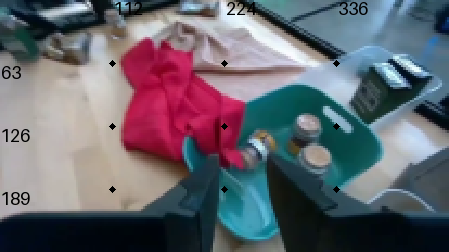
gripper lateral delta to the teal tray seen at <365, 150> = 160mm to the right
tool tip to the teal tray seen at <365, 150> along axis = 149mm
